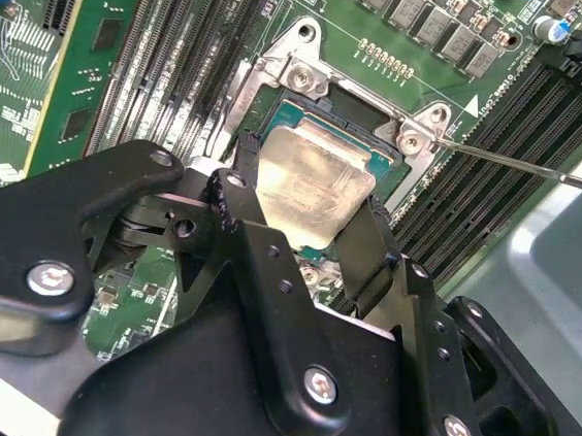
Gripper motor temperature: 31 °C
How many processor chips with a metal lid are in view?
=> There is one processor chip with a metal lid.
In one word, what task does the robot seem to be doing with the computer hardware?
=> Assembly
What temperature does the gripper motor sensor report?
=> 31 °C
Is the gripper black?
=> Yes, the gripper is black.
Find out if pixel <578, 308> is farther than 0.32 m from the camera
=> No.
